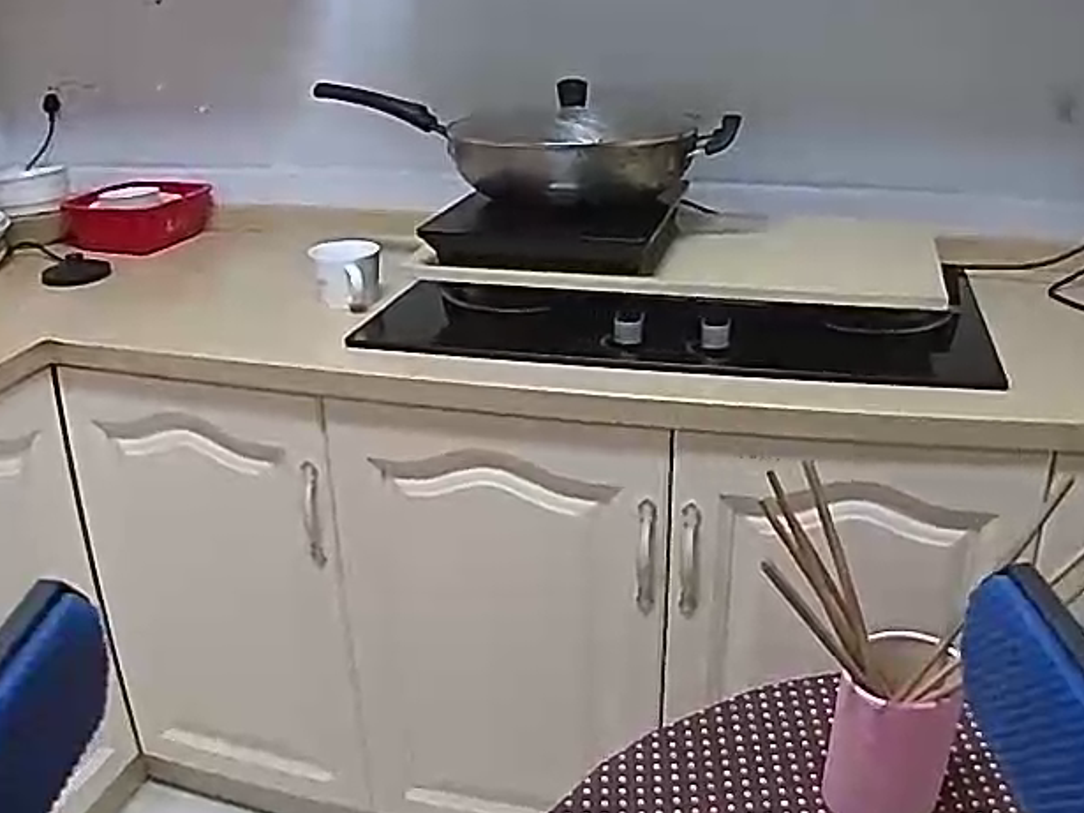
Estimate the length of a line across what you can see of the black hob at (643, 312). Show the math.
Real size ~ 74.0 cm
Edges: (394, 299), (987, 332)
Apparent size = sqrt((987 - 394)**2 + (332 - 299)**2) = 594 px
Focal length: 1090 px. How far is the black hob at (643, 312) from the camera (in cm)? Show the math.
Distance = focal length * real size / apparent size = 1090 * 74.0 / 594 = 135.8 cm
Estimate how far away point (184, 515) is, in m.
1.310
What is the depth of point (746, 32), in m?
1.515
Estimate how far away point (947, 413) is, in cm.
101.3
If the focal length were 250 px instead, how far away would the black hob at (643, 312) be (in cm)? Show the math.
Distance = focal length * real size / apparent size = 250 * 74.0 / 594 = 31.1 cm
